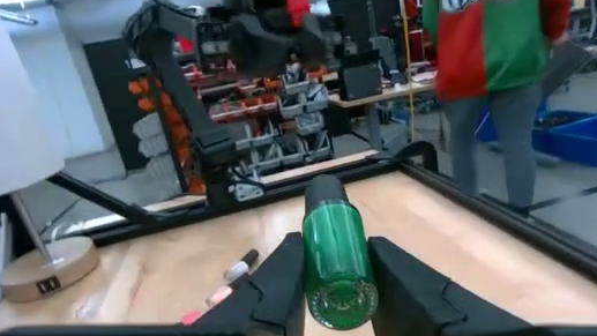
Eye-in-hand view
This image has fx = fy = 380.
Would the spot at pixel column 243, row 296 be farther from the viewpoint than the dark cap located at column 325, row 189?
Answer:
No.
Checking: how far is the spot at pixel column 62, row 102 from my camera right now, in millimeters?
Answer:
4485 mm.
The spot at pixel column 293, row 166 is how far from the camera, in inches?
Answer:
96.2 in.
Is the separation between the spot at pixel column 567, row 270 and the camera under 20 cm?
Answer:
No.
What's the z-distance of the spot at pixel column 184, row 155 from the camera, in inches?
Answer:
102.1 in.
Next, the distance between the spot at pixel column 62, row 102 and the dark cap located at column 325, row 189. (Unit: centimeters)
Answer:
527.2 cm.
